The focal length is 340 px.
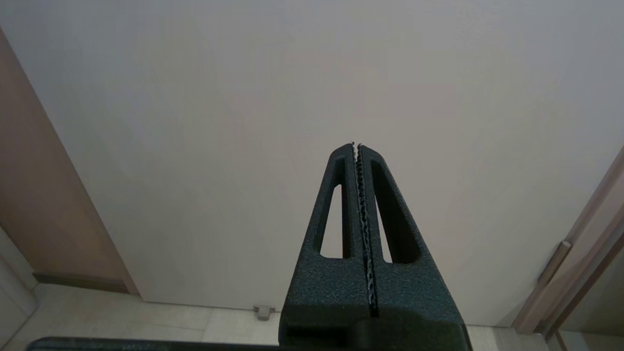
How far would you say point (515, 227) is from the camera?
1.957ft

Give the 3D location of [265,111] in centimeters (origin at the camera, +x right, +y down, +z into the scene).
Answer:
(-7.0, -9.6, 52.4)

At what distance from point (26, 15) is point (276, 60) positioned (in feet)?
1.149

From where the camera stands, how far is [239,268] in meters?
0.767

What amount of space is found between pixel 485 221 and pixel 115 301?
2.961 ft

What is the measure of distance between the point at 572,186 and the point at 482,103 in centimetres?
21.9

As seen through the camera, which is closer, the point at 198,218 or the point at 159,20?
the point at 159,20

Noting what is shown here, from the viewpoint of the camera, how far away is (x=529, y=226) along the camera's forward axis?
1.944 feet

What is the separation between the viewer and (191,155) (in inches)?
23.36

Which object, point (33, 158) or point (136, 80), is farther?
point (33, 158)

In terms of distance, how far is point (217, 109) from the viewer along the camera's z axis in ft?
1.746

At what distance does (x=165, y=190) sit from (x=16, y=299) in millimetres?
566

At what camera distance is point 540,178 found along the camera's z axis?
1.739 ft

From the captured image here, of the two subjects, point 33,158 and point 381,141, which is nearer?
point 381,141

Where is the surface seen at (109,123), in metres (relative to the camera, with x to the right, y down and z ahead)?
(-0.333, -0.086, 0.576)

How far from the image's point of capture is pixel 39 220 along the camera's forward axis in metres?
0.817

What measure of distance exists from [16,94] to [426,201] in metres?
0.734

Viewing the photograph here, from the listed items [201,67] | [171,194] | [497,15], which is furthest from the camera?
[171,194]

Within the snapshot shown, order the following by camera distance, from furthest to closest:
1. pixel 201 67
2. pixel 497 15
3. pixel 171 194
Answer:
pixel 171 194 → pixel 201 67 → pixel 497 15

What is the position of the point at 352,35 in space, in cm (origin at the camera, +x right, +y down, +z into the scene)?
(5.2, -18.0, 44.0)

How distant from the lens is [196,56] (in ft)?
1.594

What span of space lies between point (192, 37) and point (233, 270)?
502 millimetres

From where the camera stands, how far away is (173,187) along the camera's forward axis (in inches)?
25.38
